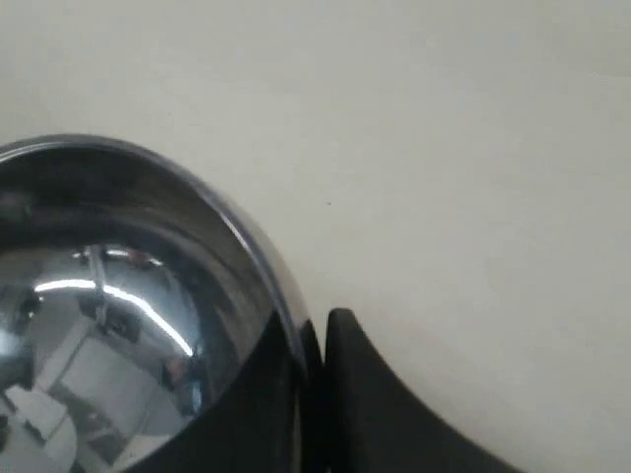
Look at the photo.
how much further back is the point at (417,162) compared to the point at (44,299)
Give it in centimeters.
Around 11.5 cm
From the viewpoint of this shot, is the point at (101,43) under 20 cm away?
No
How far from the point at (44,299) is the point at (204,81) in centimeters?
Around 20.8 cm
Taking depth into account, what's the distance between the point at (101,43) and the point at (417,162) in centimeters?
Around 25.2 cm
